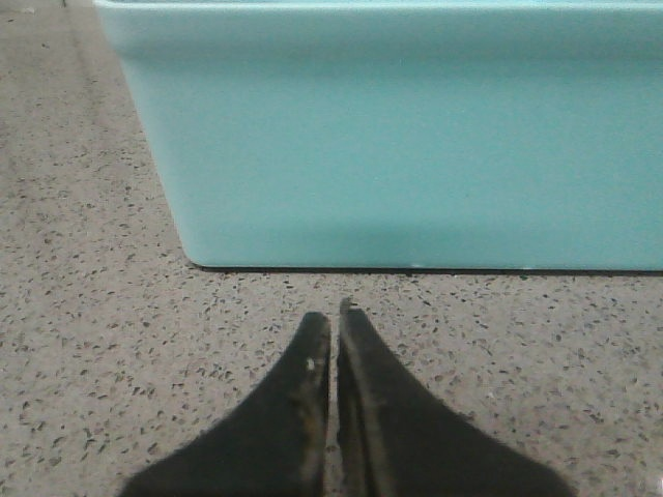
Camera-to-surface at (x=274, y=61) range? ~0.148 m.
Answer this for the image: the surface at (x=94, y=107) closer to the camera than the surface at (x=384, y=464)? (yes/no) No.
Say how far the surface at (x=638, y=154) is from the surface at (x=384, y=464). ~0.152 m.
How much distance separates the camera from the surface at (x=388, y=116)? ~0.158 m.
Compute the depth of the surface at (x=8, y=327) in camera coordinates. ~0.183 m.
how far away is the surface at (x=257, y=359) from the camera in this shot ~0.171 m.
distance camera the surface at (x=638, y=154) ~0.166 m.
Find the real distance, not the image one, between the surface at (x=94, y=107) and the surface at (x=257, y=359). ~0.258 m.
